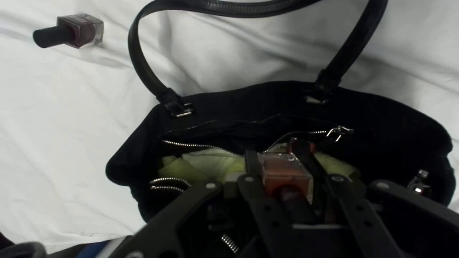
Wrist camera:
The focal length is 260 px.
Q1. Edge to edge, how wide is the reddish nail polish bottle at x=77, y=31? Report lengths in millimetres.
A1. Approximately 31 millimetres.

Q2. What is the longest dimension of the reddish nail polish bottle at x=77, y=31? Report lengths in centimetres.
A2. I'd guess 7.5 centimetres.

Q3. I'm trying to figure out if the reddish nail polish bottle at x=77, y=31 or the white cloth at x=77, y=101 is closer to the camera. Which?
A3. It looks like the reddish nail polish bottle is nearer.

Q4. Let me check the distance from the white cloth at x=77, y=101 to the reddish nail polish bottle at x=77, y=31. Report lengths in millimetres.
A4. ~123 millimetres

